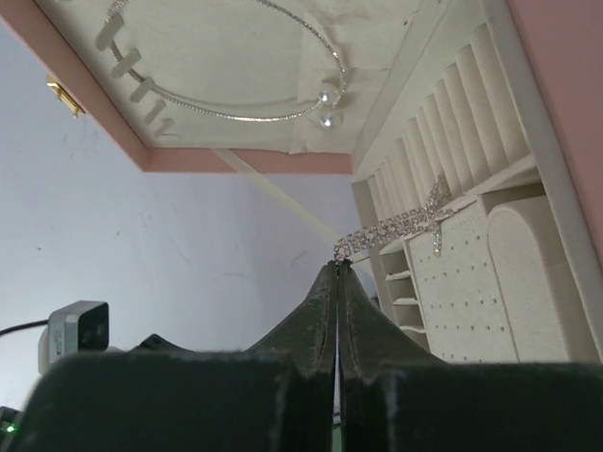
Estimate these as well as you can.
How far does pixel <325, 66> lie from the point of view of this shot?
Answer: Approx. 214 mm.
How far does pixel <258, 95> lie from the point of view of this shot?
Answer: Approx. 259 mm.
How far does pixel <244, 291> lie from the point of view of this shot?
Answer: Approx. 671 mm.
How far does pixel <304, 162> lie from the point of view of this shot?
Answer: Approx. 342 mm.
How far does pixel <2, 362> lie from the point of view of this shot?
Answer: Approx. 634 mm.
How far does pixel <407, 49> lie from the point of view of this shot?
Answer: Approx. 191 mm.
